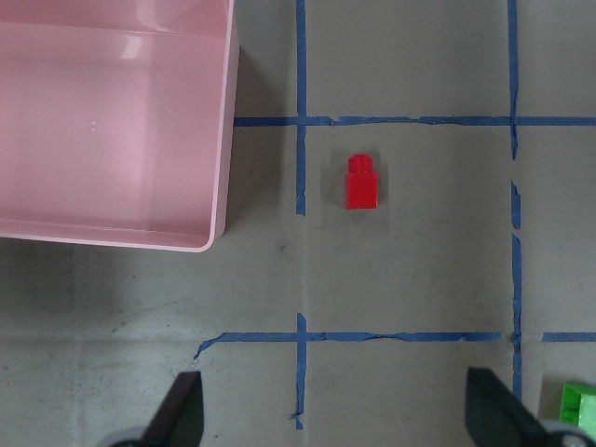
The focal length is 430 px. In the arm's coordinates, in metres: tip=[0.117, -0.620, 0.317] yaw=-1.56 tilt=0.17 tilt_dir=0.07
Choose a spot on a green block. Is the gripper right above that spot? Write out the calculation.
Green block: at (578, 404)
Going straight down, the gripper lands at: (315, 297)
Gap right in the image ≈ 0.284 m
Gap up in the image ≈ -0.121 m
Image right, in the arm's axes = (cos(yaw), sin(yaw)) = (cos(-1.56), sin(-1.56)) = (0.011, -1.000)
Image up, in the arm's axes = (-sin(yaw), cos(yaw)) = (1.000, 0.011)
Move = gap right · image right + gap up · image up = 0.284 · (0.011, -1.000) + (-0.121) · (1.000, 0.011) = (-0.118, -0.285) m
Goal = tip + move = (0.117, -0.620) + (-0.118, -0.285) = (-0.001, -0.905) m
Distance to move = √((-0.118)² + (-0.285)²) = 0.308 m
Lined up (within 0.02 m)? 0.308 ≥ 0.02, so no
